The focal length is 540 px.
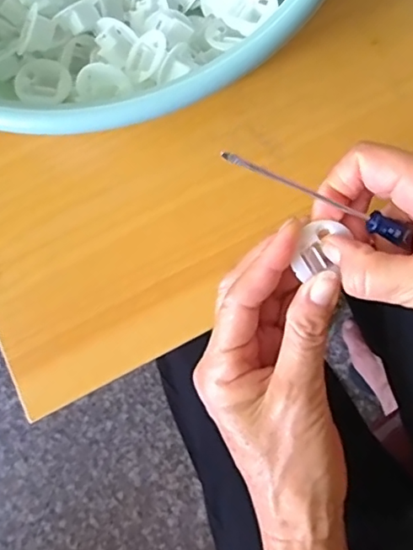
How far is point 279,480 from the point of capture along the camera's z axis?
258 millimetres

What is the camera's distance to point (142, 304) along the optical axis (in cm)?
33.3

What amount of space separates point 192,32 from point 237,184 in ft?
0.312

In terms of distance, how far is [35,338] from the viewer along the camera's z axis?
0.336 m

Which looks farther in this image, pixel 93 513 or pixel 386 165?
pixel 93 513

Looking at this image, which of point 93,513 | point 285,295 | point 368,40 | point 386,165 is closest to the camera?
point 386,165

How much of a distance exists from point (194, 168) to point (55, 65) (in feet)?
0.351

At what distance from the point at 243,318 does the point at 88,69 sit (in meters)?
0.164

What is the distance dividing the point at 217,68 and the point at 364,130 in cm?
12.3

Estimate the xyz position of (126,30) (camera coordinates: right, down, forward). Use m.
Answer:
(-0.048, -0.146, 0.304)

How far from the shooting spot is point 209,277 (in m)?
0.331

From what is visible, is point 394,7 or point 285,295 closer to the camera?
point 285,295

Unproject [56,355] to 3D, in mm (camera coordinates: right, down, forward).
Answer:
(-88, 45, 334)

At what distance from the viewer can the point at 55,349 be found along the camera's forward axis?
33.4 cm

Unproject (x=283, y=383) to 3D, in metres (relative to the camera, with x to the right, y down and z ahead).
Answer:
(0.036, 0.048, 0.258)

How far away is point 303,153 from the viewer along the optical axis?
33.1cm

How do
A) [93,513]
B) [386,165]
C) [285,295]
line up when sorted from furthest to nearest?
[93,513]
[285,295]
[386,165]

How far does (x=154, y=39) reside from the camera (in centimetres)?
29.7

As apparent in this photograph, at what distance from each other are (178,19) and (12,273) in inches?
7.32

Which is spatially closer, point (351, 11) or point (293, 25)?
point (293, 25)

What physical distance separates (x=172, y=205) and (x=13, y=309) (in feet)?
0.379

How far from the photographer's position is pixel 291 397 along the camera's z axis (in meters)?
0.255

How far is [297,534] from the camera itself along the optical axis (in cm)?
26.1
